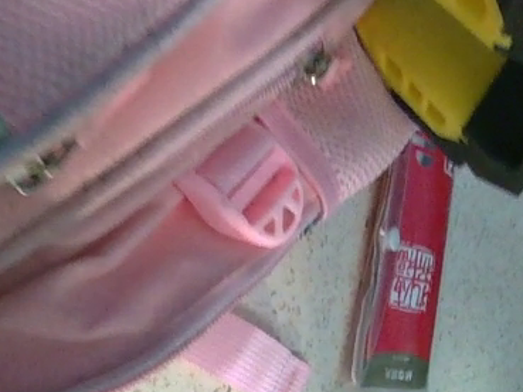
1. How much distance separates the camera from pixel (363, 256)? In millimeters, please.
~293 mm
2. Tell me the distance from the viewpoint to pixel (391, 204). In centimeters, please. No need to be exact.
~30 cm
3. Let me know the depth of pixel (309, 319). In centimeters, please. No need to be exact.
~26 cm
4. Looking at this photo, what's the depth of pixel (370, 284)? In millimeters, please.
~298 mm
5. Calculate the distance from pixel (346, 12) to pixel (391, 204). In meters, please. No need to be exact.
~0.15 m
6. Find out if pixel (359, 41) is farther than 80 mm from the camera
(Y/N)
Y
